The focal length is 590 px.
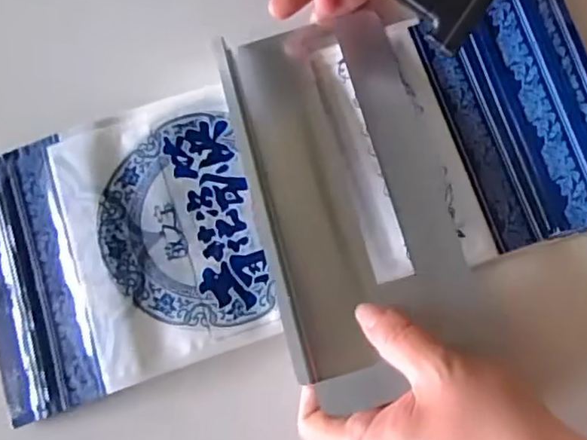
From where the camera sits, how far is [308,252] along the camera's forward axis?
33.2 centimetres

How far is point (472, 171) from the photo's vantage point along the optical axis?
0.330 m

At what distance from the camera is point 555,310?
1.003 feet

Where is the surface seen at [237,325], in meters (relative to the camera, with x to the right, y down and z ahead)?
(-0.028, 0.058, 0.331)

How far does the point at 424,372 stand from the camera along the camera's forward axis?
0.254m

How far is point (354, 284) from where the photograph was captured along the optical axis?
0.322 meters

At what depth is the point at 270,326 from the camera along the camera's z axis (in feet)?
1.075

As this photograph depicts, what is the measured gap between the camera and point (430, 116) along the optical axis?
0.341m

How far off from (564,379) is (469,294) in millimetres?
68

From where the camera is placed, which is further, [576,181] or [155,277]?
[155,277]

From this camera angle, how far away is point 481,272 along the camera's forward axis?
31.7 cm

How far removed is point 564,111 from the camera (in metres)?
0.323

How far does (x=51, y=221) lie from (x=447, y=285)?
0.764 feet

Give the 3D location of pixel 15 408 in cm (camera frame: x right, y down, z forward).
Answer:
(-14.8, 10.4, 34.8)

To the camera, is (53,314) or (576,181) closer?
(576,181)

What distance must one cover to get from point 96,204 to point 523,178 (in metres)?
0.246

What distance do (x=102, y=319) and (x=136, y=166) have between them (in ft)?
0.293

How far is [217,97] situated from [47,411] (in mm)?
201

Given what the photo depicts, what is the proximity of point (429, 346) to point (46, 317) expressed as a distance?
0.726 feet

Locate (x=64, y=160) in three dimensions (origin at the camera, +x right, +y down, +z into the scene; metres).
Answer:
(-0.130, -0.034, 0.371)
